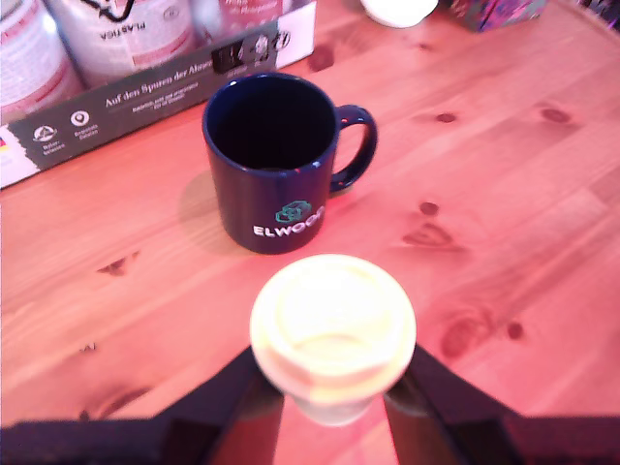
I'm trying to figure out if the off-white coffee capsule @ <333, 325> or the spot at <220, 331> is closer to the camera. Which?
The off-white coffee capsule @ <333, 325>
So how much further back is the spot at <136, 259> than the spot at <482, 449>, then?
~251 millimetres
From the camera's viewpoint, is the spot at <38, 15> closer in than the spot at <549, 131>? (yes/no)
Yes
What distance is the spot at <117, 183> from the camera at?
~344 millimetres
